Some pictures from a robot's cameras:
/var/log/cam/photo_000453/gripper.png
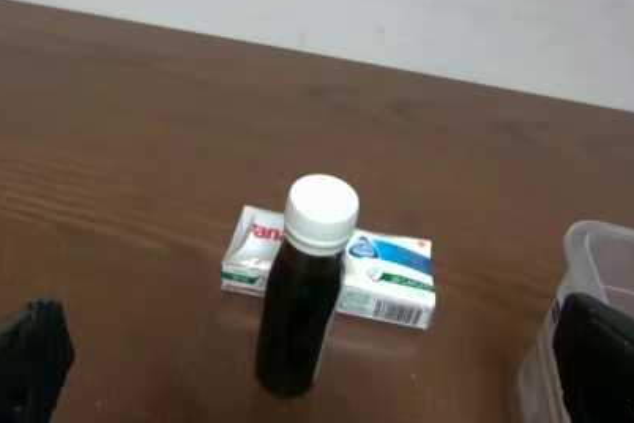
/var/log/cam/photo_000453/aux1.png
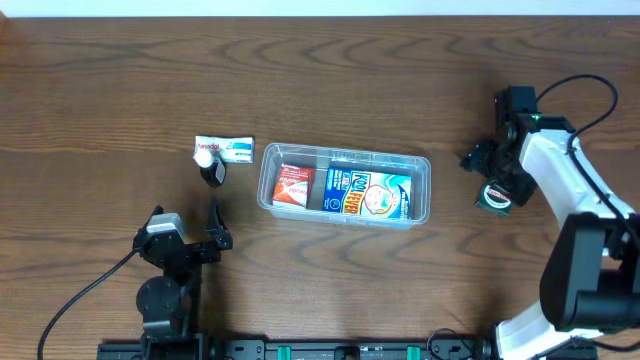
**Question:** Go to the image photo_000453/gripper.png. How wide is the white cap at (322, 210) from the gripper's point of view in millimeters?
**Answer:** Maybe 29 millimeters.

